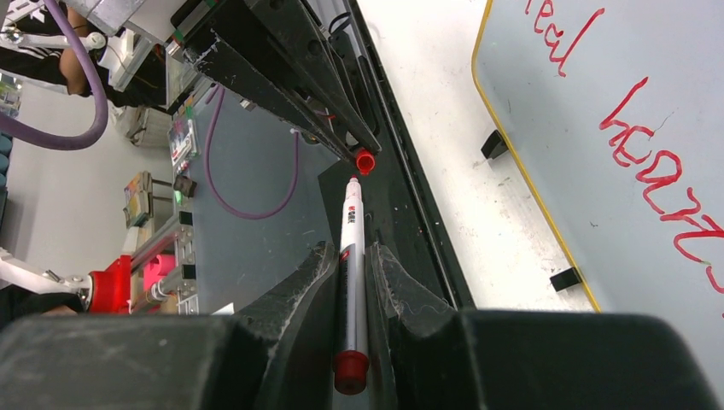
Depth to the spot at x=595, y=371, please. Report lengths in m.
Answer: I'd estimate 0.029 meters.
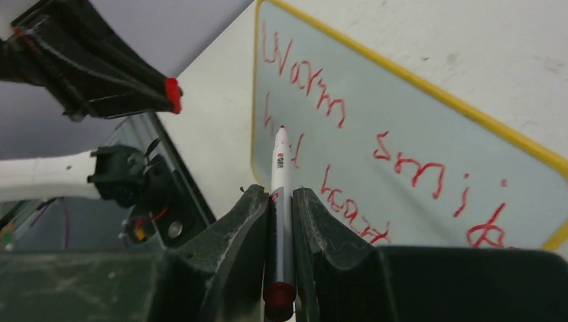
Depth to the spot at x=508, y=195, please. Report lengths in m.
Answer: I'd estimate 0.189 meters.
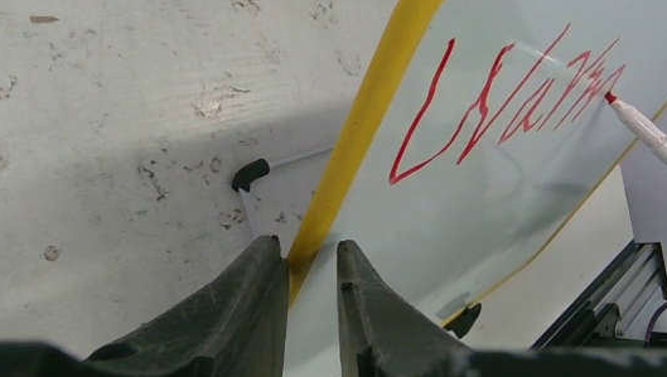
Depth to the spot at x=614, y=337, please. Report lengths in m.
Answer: I'd estimate 0.683 meters.
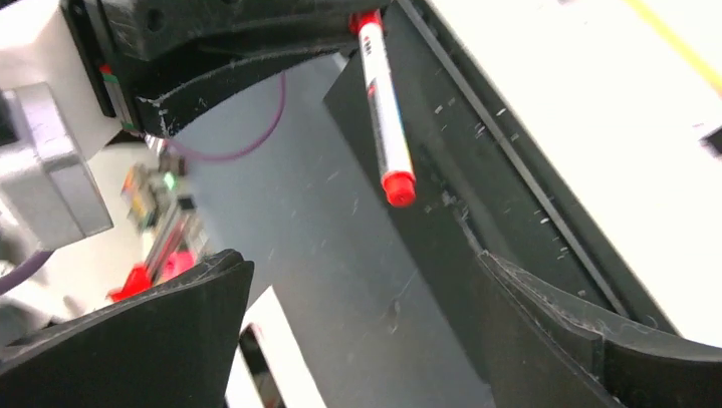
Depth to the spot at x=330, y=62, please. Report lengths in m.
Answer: I'd estimate 0.466 meters.
